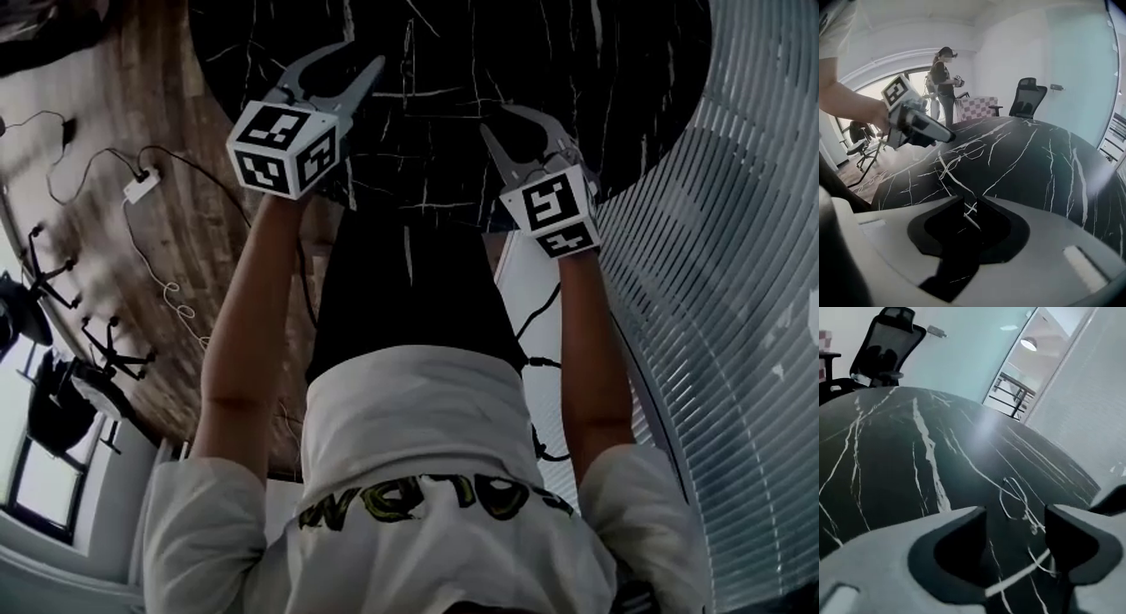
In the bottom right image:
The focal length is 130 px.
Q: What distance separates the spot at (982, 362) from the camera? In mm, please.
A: It's about 1331 millimetres away.
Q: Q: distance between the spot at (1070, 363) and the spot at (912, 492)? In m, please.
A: Best guess: 0.99 metres.
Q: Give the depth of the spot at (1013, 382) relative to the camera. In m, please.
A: Somewhere near 1.77 metres.
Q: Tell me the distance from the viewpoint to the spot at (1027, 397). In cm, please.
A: 199 centimetres.
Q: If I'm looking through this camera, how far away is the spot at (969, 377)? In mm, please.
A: The camera is 1429 millimetres from the spot at (969, 377).
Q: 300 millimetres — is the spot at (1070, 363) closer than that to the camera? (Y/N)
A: N.
